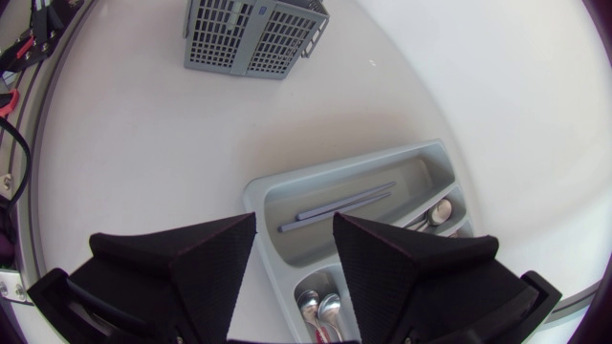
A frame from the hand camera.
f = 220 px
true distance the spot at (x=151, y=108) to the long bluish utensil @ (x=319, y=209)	21.7cm.
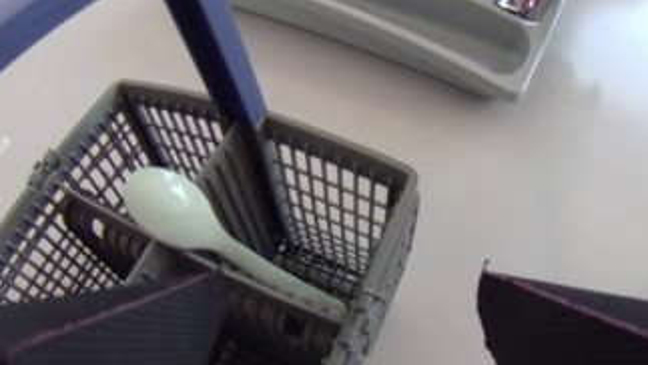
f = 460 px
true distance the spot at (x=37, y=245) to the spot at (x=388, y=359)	18.7cm.
